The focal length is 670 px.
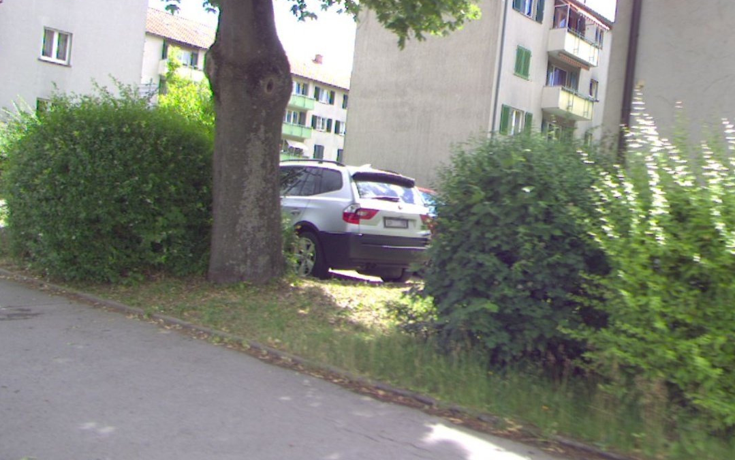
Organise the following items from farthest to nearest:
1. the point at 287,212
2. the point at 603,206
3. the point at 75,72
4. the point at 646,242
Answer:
the point at 75,72
the point at 287,212
the point at 603,206
the point at 646,242

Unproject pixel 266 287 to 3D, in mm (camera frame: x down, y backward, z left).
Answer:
(606, -7680, 1076)

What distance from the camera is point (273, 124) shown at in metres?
7.76

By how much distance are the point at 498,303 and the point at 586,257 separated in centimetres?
82

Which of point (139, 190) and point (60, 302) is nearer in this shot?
point (60, 302)

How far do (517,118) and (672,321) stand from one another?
2860 cm

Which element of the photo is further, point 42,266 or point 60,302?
point 42,266

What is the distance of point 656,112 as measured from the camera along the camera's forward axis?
23.8 ft

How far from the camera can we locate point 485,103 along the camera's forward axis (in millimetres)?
29852

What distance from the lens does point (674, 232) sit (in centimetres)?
424

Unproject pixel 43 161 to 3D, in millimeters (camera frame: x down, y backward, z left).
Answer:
(-713, -7873, 3431)

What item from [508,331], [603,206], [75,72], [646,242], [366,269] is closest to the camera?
[646,242]

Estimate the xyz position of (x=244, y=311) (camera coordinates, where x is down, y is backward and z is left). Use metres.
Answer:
(0.77, -6.81, 1.16)

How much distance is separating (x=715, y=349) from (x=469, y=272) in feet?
6.26

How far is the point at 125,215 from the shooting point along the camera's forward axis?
783 centimetres

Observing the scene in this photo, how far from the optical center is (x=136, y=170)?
7.80 meters

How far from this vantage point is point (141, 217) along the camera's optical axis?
7.88 m

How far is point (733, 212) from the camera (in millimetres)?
3940

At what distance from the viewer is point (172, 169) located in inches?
319

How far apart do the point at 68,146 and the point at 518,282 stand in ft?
17.4

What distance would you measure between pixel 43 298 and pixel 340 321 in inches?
117

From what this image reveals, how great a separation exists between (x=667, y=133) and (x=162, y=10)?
6.04 metres

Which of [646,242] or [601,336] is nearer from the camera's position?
[646,242]
